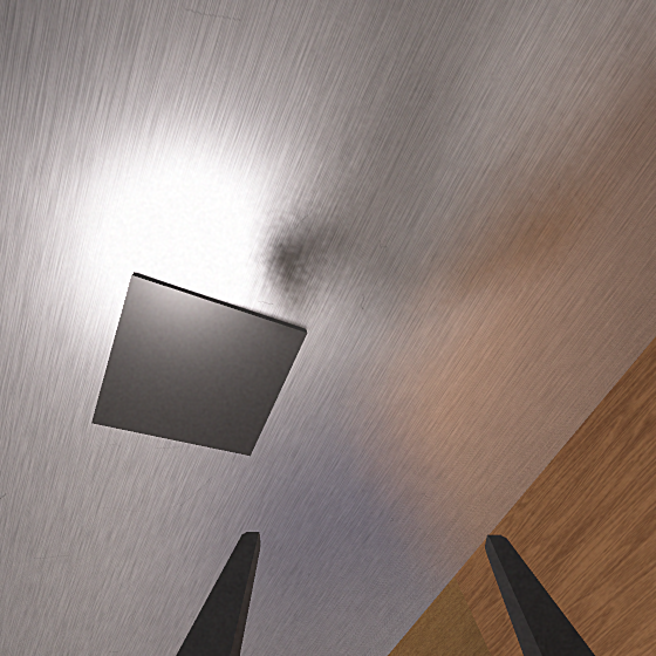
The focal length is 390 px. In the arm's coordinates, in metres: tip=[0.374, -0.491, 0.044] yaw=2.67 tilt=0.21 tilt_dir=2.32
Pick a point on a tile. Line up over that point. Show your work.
Tile: at (193, 368)
Going straight down, the gripper lands at: (314, 349)
Error right in the picture ≈ -0.065 m
Error up in the picture ≈ -0.003 m
Picture right, in the arm's axes = (cos(yaw), sin(yaw)) = (cos(2.67), sin(2.67)) = (-0.891, 0.454)
Picture up, in the arm's axes = (-sin(yaw), cos(yaw)) = (-0.454, -0.891)
Move = error right × picture right + error up × picture up = -0.065 × (-0.891, 0.454) + (-0.003) × (-0.454, -0.891) = (0.059, -0.027) m
New position = tip + move = (0.374, -0.491) + (0.059, -0.027) = (0.433, -0.518) m
Length of the move = √(0.059² + (-0.027)²) = 0.065 m
Already lined up (within 0.02 m)? 0.065 ≥ 0.02, so no
